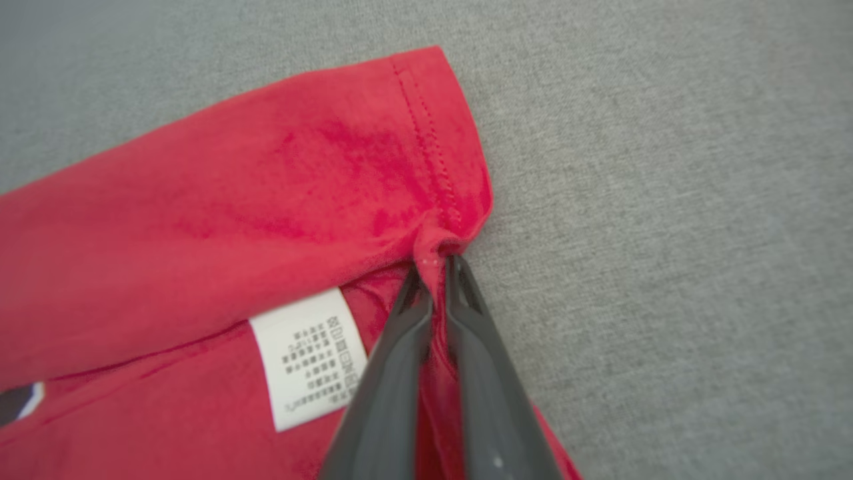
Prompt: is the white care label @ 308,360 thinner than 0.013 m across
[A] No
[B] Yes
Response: A

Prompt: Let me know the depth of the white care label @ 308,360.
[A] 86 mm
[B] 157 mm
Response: A

